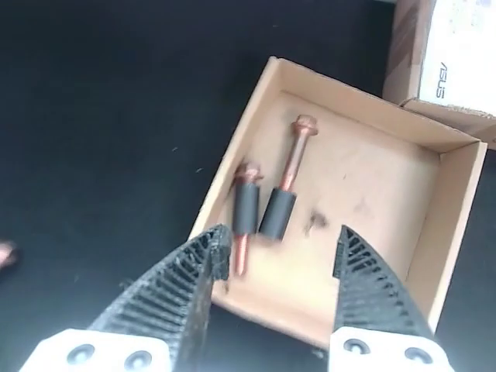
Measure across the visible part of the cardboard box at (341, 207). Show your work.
Real size ≈ 17.2 cm
Edges: (290, 334), (385, 102)
Apparent size = √((385 − 290)² + (334 − 102)²) = 251 px
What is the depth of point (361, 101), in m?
0.257
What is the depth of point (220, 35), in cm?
30.5
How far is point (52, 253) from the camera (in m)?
0.270
